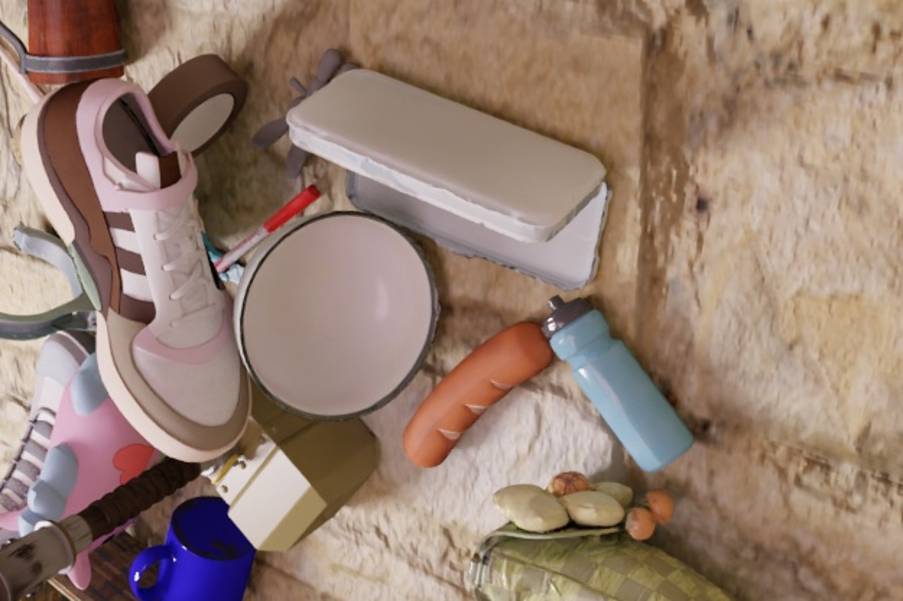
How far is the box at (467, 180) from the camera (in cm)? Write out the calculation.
Opposite edges: (285, 112), (602, 233)
Actual size across the view ~ 22.6 cm
Size in the image = sqrt((602 - 285)**2 + (233 - 112)**2) = 339 px
Focal length ~ 1330 px
Depth = focal length * actual size / size in the image = 1330 * 22.6 / 339 = 88.7 cm
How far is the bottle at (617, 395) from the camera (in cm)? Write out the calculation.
Opposite edges: (551, 297), (675, 460)
Actual size across the view ~ 13.6 cm
Size in the image = sqrt((675 - 551)**2 + (460 - 297)**2) = 205 px
Depth = focal length * actual size / size in the image = 1330 * 13.6 / 205 = 88.2 cm
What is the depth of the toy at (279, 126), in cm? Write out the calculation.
Opposite edges: (354, 62), (288, 176)
Actual size across the view ~ 9.8 cm
Size in the image = sqrt((354 - 288)**2 + (176 - 62)**2) = 132 px
Depth = focal length * actual size / size in the image = 1330 * 9.8 / 132 = 98.7 cm
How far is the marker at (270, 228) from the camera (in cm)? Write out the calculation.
Opposite edges: (216, 271), (318, 188)
Actual size across the view ~ 10.6 cm
Size in the image = sqrt((318 - 216)**2 + (271 - 188)**2) = 132 px
Depth = focal length * actual size / size in the image = 1330 * 10.6 / 132 = 106.8 cm
